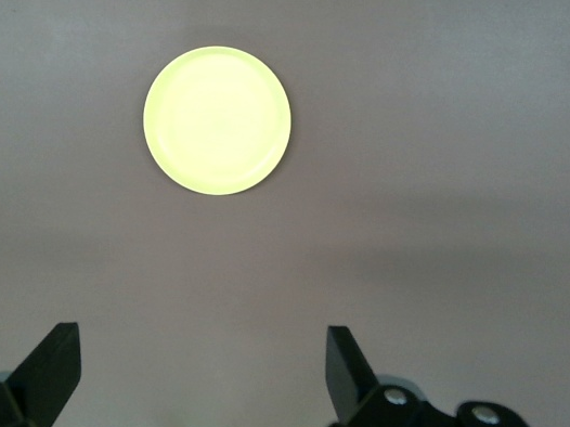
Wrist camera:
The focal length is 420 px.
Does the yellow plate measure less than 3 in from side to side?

no

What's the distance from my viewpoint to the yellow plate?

21 in

